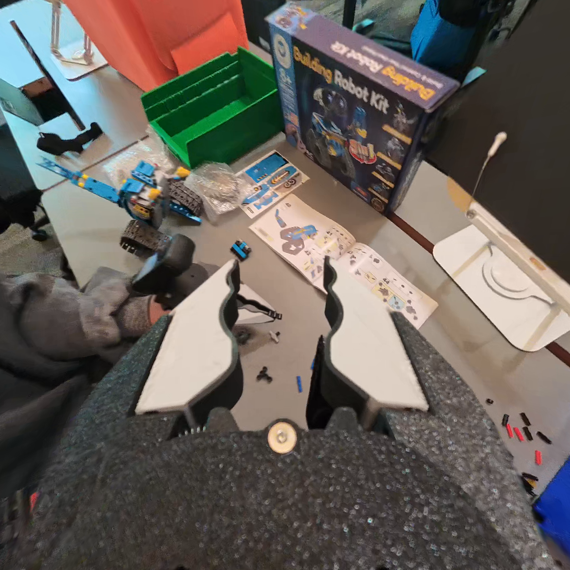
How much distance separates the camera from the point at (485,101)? About 29.4cm from the camera.
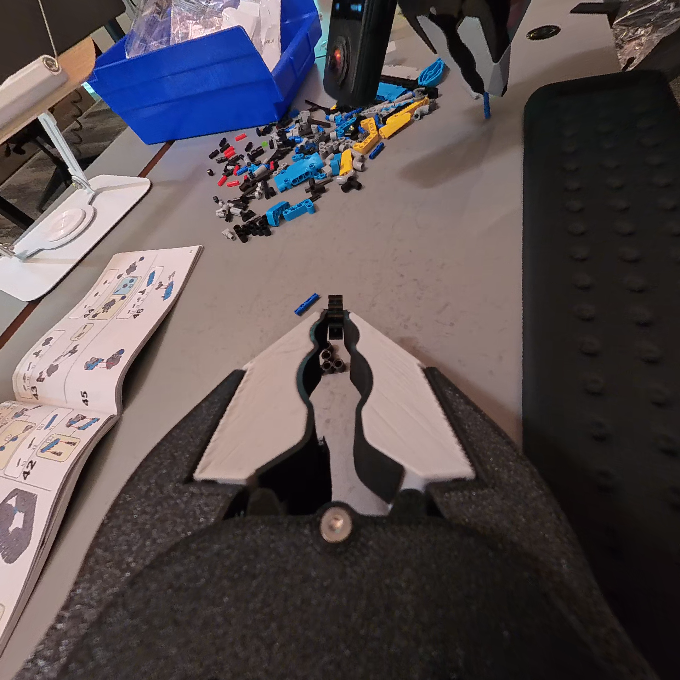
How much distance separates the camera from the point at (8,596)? About 17.7cm from the camera.
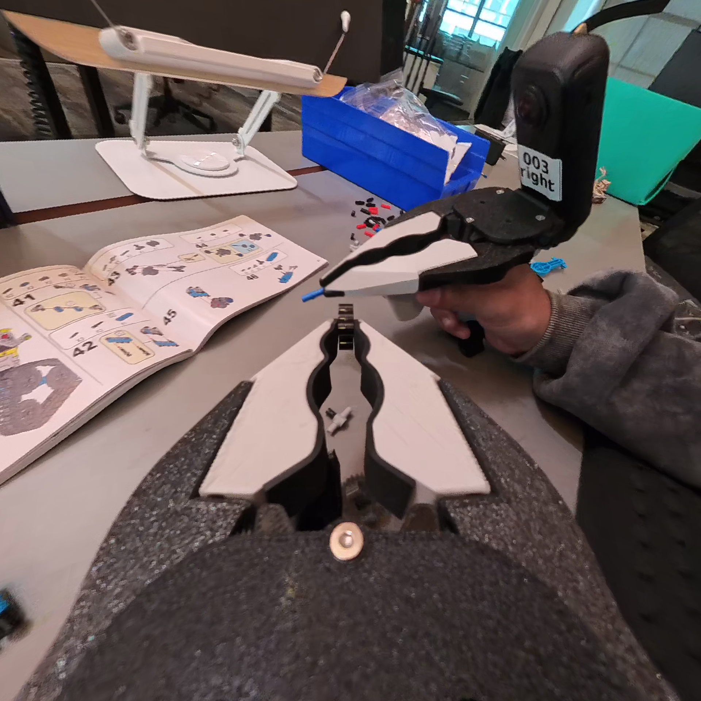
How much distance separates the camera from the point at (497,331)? About 23.6cm from the camera.
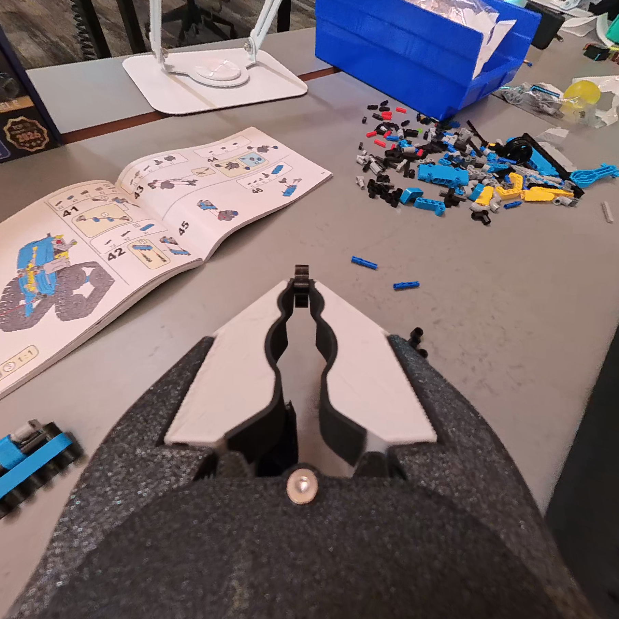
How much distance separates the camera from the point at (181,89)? About 36.2cm from the camera.
